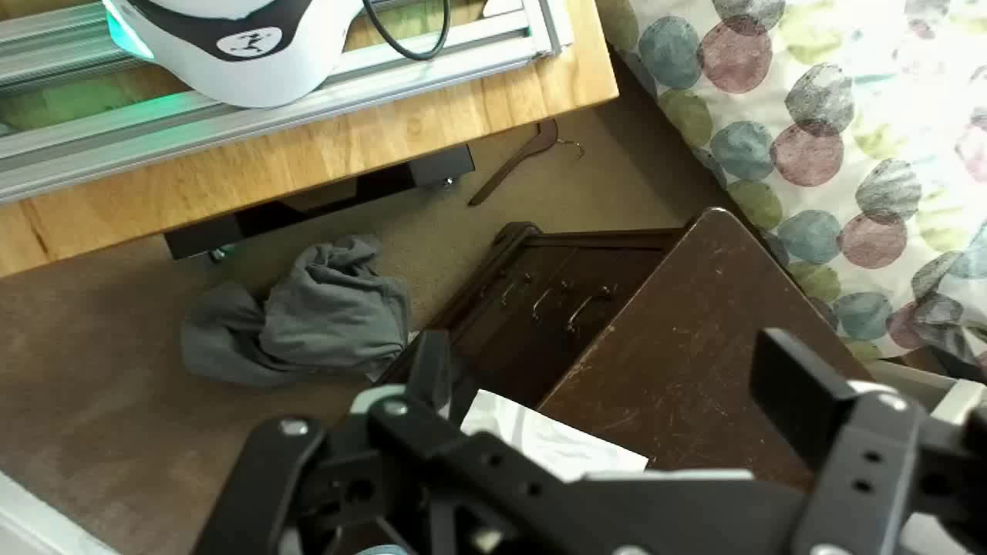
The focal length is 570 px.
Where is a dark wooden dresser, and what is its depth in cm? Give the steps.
Position in the image: (604, 322)
Edges: (607, 439), (716, 208)
Span in pixels = sqrt((716 - 607)^2 + (439 - 208)^2) = 255 px
True span: about 26.9 cm
Depth = focal length * true span / span in pixels = 570 * 26.9 / 255 = 60.1 cm
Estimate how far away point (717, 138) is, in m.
1.081
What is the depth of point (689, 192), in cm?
144.3
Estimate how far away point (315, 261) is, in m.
1.170
